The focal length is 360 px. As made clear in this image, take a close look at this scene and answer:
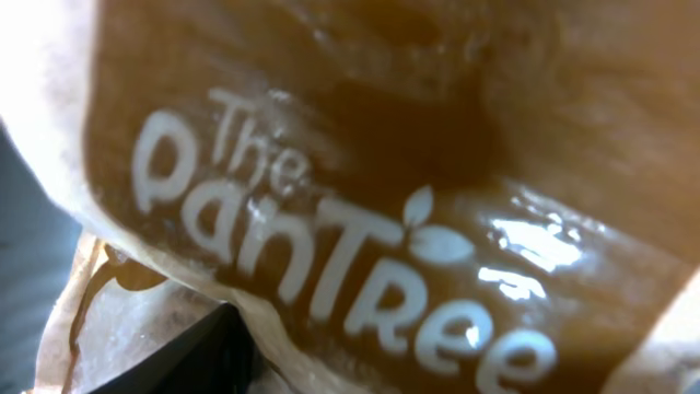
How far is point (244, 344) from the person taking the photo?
0.298 feet

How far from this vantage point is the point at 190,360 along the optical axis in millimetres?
66

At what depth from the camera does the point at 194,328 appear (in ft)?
0.248

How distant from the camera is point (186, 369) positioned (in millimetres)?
65
